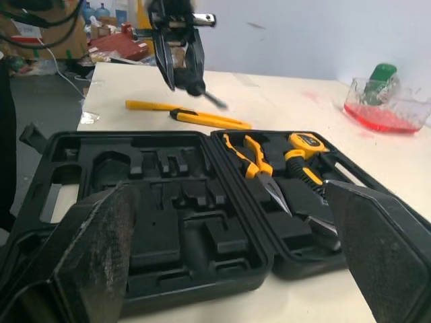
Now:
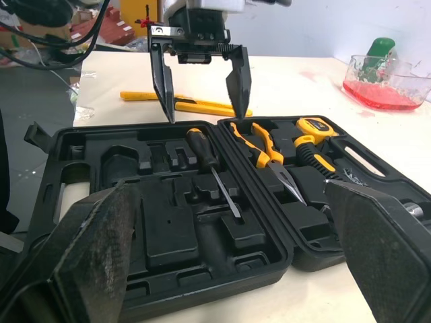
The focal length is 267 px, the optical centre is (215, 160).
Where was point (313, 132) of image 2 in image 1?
[304, 147]
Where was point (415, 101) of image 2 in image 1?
[415, 125]
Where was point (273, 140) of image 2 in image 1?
[263, 152]
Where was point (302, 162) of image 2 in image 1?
[290, 174]
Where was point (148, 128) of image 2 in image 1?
[145, 135]
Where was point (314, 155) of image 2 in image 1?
[303, 168]
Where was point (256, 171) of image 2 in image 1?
[245, 181]
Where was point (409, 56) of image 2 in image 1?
[409, 81]
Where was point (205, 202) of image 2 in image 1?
[192, 208]
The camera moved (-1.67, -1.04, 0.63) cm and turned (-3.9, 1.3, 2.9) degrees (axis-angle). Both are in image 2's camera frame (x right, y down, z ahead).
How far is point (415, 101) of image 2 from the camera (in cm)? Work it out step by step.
In image 1: (415, 125)
Lens distortion: small
With the camera's turn undone = (415, 125) rotated by (3.9, -1.3, -2.9) degrees = (406, 97)
Shift in x = 406 − 415 = -9 px, too small to triangulate
Estimated depth ≈ 55.9 cm
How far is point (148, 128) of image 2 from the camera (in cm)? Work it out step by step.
In image 1: (145, 135)
Lens distortion: small
With the camera's turn undone = (145, 135) rotated by (3.9, -1.3, -2.9) degrees = (136, 120)
Shift in x = 136 − 148 = -12 px
Pixels from centre = 136 − 215 = -79 px
Depth = (focal length × move right − pixels from centre × move ahead) / shift = (267 × (-1.67) − (-79) × 0.63) / (-12) = (-445.89 − (-49.77)) / (-12) = -396.12 / (-12) = 33.0 cm
